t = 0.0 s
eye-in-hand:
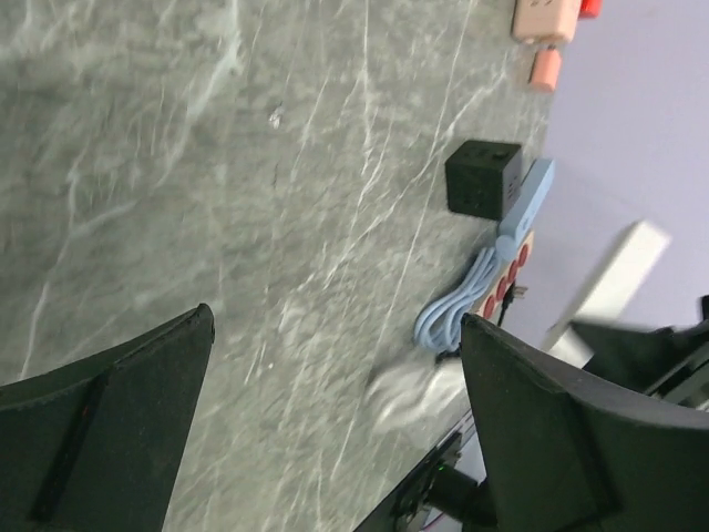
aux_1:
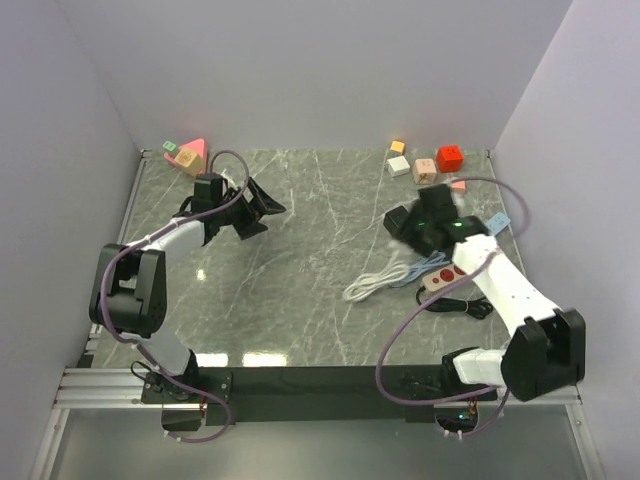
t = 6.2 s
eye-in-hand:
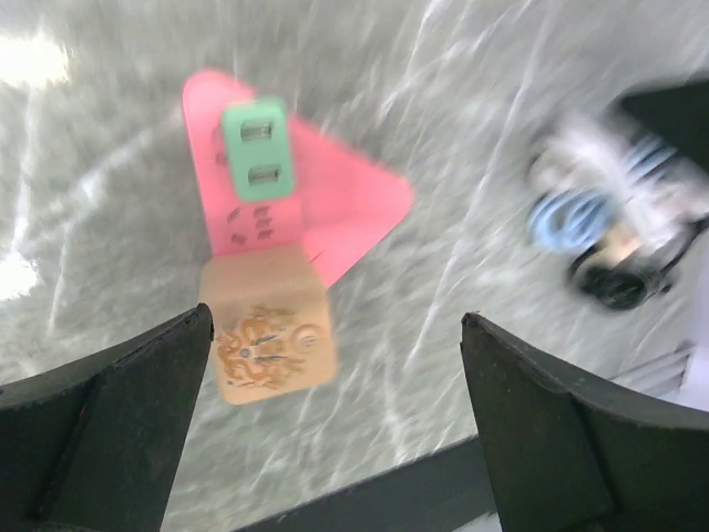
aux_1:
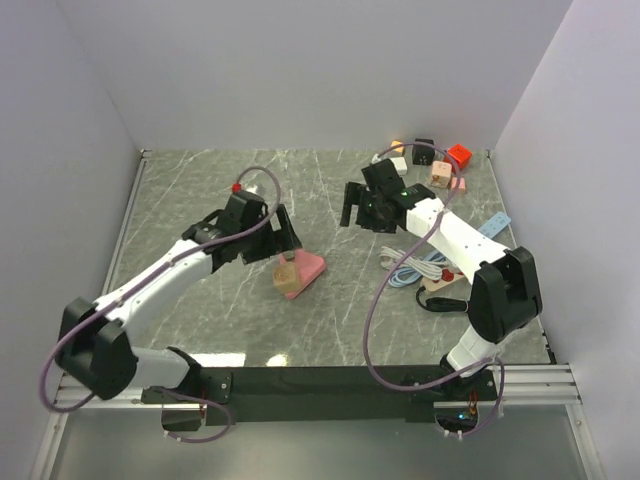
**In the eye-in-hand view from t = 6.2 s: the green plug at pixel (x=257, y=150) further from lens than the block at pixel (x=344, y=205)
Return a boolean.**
False

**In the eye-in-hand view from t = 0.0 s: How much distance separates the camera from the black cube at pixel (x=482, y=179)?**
The black cube at pixel (x=482, y=179) sits about 0.419 meters away.

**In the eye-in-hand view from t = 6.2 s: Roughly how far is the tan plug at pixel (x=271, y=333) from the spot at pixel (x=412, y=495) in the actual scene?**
My estimate is 0.310 meters.

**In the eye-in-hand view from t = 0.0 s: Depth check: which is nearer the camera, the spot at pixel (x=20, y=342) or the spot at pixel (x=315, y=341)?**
The spot at pixel (x=20, y=342).

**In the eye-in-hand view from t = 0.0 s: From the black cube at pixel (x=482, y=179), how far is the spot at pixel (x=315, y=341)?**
Around 0.227 meters, point to point.

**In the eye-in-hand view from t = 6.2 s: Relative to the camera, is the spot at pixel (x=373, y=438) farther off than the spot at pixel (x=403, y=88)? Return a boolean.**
True

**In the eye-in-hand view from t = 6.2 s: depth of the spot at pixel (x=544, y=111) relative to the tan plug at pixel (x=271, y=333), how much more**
Roughly 0.169 meters farther from the camera.

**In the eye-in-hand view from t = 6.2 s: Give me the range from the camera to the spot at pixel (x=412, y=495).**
0.418 meters.

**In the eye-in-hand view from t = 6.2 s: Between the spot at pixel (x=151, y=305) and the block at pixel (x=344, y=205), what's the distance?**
The distance is about 0.127 meters.

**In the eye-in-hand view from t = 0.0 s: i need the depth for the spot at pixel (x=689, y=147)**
The depth is 0.619 meters.

